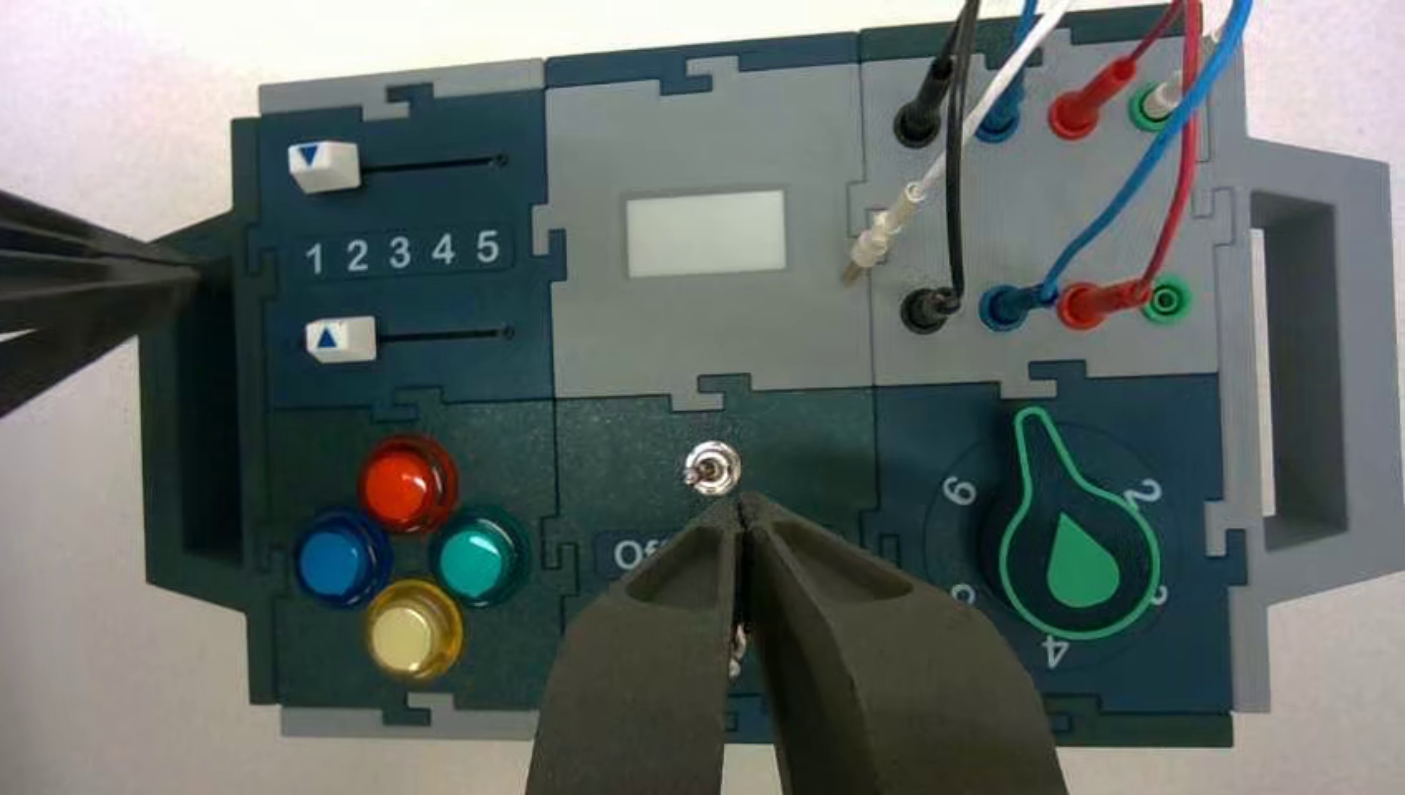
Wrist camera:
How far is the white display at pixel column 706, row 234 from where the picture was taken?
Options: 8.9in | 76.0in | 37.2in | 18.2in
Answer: 8.9in
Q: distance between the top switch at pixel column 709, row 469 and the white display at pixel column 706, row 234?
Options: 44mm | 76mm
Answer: 76mm
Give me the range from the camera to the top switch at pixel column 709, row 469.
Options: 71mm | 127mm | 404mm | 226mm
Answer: 226mm
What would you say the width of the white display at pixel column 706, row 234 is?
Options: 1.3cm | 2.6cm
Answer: 2.6cm
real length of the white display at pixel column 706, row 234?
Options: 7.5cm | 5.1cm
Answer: 5.1cm
